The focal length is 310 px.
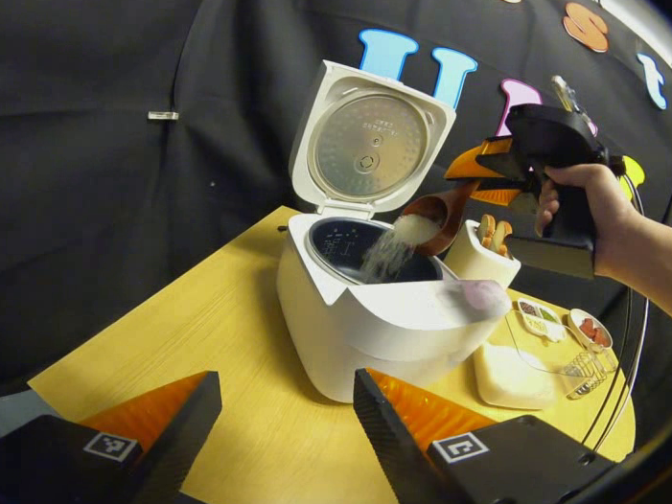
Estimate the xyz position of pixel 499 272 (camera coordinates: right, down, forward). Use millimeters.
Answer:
(326, 49, 543)

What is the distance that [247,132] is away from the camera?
2.570 ft

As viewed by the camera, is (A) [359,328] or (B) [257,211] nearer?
(A) [359,328]

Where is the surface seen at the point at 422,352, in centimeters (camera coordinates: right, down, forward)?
(8.8, 11.1, 28.1)

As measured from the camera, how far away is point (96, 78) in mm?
427

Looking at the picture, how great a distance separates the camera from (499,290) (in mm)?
326

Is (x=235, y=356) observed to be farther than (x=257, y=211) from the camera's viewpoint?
No

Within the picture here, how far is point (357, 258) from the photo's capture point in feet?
1.812

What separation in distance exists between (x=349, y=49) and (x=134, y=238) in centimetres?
87.9

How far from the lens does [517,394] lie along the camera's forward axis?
0.367m

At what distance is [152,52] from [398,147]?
69.5 centimetres

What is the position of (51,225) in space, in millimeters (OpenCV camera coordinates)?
(-667, -63, 490)

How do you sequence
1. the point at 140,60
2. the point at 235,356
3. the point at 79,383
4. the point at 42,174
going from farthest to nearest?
the point at 140,60, the point at 42,174, the point at 235,356, the point at 79,383

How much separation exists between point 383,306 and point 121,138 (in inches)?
30.37

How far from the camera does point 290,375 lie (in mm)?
366

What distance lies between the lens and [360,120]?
15.95 inches

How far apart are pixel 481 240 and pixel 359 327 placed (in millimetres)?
431

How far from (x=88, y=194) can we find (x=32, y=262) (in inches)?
9.94

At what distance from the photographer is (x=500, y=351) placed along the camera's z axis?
0.472m

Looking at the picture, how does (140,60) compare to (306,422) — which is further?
(140,60)

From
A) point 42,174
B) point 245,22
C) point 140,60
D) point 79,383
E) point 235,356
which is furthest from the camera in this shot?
point 245,22

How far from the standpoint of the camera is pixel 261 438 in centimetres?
27.0

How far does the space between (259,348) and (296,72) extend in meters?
0.753
